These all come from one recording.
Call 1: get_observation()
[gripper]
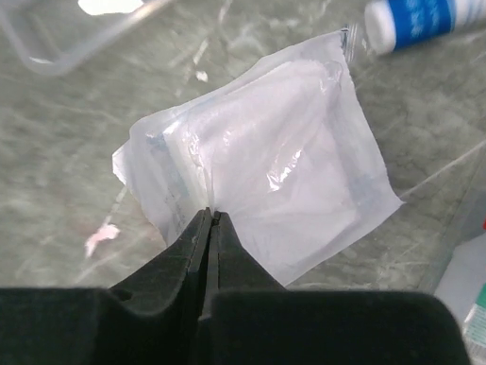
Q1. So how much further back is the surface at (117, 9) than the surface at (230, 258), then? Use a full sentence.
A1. Depth-wise, the surface at (117, 9) exceeds the surface at (230, 258) by 16.2 cm.

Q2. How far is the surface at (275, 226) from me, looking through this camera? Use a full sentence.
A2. From the viewpoint of this photo, the surface at (275, 226) is 17.0 cm away.

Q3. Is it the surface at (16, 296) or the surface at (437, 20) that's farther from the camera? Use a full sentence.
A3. Ranking the surface at (16, 296) and the surface at (437, 20) by depth, the farther comes out as the surface at (437, 20).

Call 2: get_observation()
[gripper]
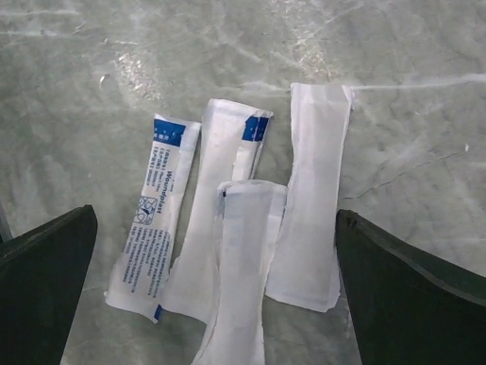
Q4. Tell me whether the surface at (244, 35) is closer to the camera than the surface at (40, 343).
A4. No

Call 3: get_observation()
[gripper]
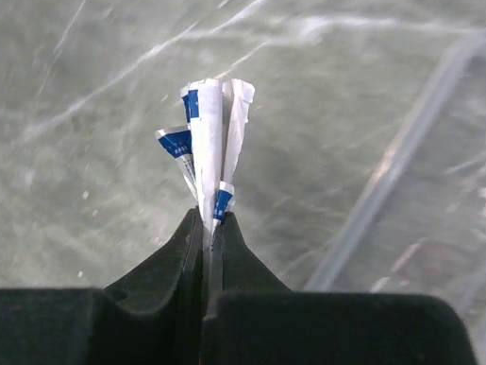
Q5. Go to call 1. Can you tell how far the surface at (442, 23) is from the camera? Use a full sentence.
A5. The surface at (442, 23) has a depth from the camera of 22.3 cm.

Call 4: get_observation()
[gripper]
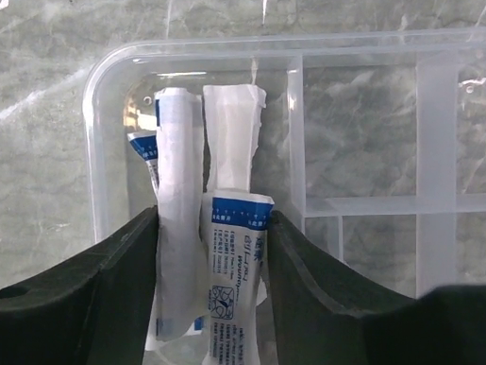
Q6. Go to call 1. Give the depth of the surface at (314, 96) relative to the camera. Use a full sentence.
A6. The distance from the camera to the surface at (314, 96) is 16.6 cm.

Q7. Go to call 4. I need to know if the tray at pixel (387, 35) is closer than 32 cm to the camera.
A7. Yes

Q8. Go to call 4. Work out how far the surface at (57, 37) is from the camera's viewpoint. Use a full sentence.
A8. Along the camera's viewing axis, the surface at (57, 37) is 15.4 cm out.

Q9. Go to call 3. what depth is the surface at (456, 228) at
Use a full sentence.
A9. The scene depth at the surface at (456, 228) is 21.0 cm.

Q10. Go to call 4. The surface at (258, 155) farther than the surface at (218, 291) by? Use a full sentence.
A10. Along the optical axis, the surface at (258, 155) is offset behind the surface at (218, 291) by 2.1 cm.

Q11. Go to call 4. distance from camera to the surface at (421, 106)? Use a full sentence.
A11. The camera sees the surface at (421, 106) at a depth of 15.9 cm.

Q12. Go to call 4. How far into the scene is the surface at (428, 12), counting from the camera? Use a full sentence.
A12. The distance between the lens and the surface at (428, 12) is 15.5 cm.

